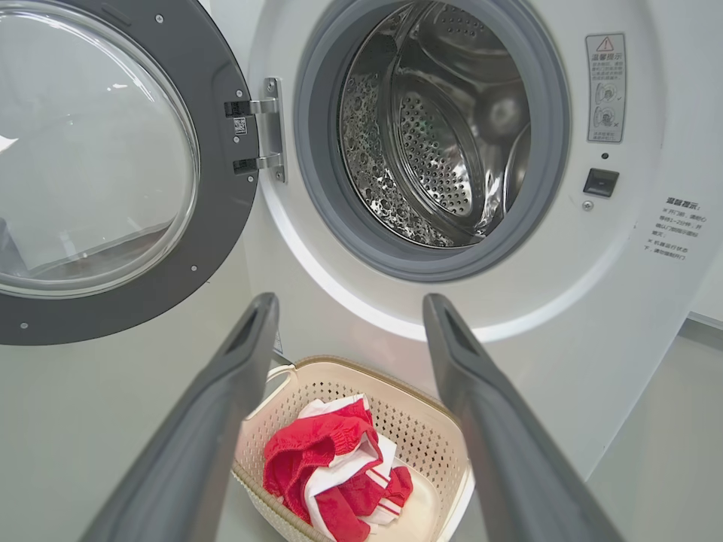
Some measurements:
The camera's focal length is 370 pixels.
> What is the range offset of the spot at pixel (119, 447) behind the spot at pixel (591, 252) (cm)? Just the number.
22.2
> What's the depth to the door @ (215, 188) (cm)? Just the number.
46.2
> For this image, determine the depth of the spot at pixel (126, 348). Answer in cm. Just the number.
75.2
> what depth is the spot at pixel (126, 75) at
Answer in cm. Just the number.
32.9
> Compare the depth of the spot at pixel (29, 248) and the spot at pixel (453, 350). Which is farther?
spot at pixel (29, 248)
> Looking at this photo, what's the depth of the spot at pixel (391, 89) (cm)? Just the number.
73.0
